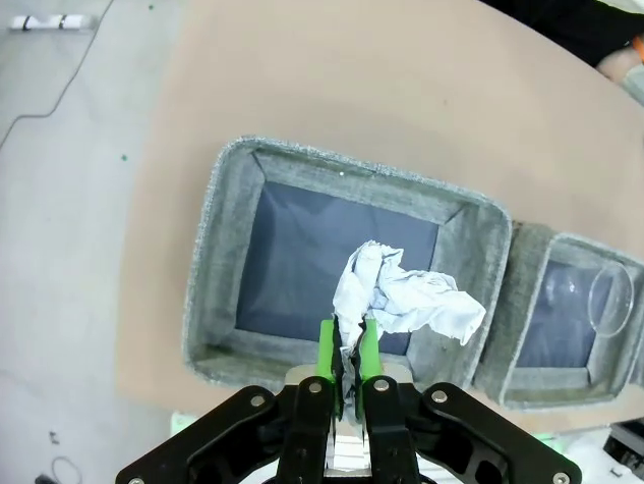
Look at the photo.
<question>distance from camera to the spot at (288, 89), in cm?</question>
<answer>37.6 cm</answer>
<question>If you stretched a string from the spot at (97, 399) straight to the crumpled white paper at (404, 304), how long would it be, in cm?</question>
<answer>156.9 cm</answer>
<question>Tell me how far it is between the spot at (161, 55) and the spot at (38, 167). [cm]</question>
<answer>64.1 cm</answer>
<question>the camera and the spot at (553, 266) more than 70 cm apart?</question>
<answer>no</answer>
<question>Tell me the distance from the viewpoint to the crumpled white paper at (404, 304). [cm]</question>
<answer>13.5 cm</answer>
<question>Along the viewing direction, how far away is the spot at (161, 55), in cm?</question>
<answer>113.3 cm</answer>
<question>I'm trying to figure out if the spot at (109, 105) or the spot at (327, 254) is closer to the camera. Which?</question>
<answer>the spot at (327, 254)</answer>
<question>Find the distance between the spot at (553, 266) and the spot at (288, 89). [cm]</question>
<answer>41.0 cm</answer>
